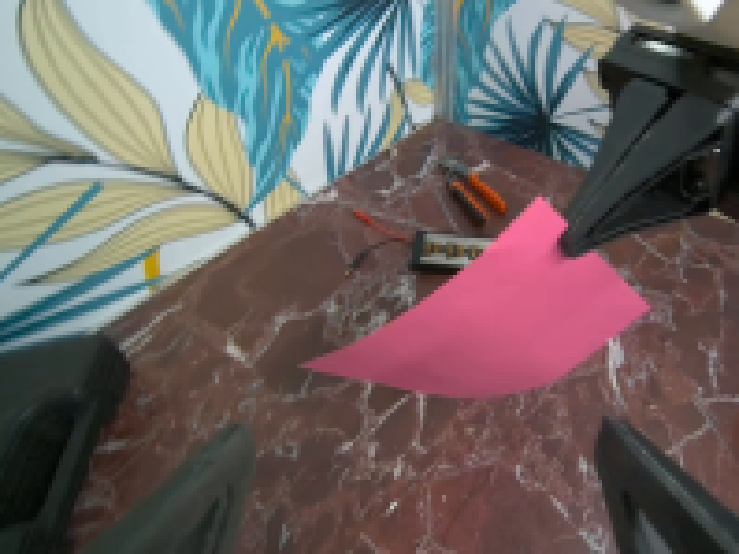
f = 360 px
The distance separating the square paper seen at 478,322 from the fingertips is 0.119 meters.
